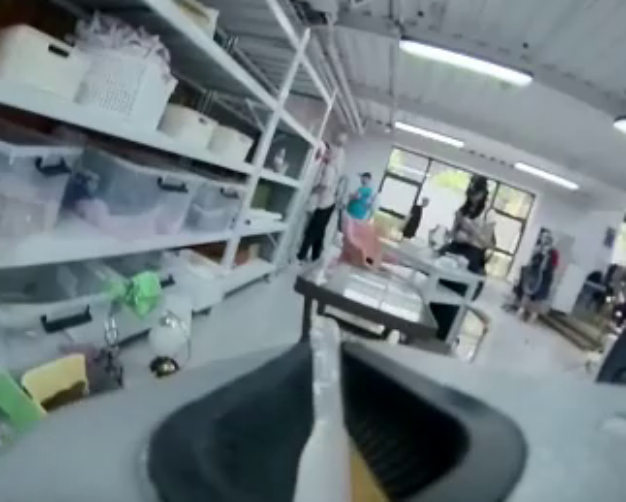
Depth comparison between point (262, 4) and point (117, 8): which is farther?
point (262, 4)

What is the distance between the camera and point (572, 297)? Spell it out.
four hundred sixty-seven centimetres

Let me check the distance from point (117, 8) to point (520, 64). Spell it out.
three hundred ten centimetres

